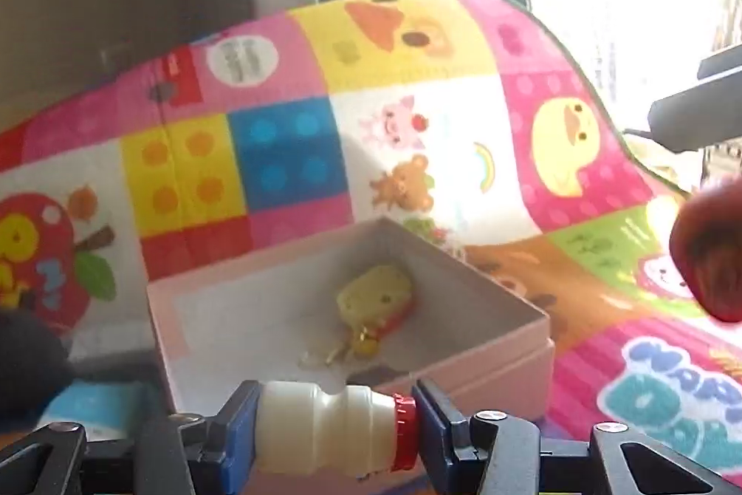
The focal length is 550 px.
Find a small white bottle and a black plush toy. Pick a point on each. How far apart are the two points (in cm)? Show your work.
Small white bottle: pixel (359, 433), depth ≈ 13.0 cm
Black plush toy: pixel (14, 366), depth ≈ 34.2 cm
Difference in the image plane ≈ 23.6 cm
Depth difference = 34.2 − 13.0 = 21.2 cm
Total distance = √(difference in the image plane² + depth difference²) = √(23.6² + 21.2²) = 31.7 cm
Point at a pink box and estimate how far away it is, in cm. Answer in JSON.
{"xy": [240, 319], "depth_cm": 41.5}
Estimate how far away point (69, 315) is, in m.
0.432
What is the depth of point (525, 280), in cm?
44.2
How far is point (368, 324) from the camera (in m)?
0.395
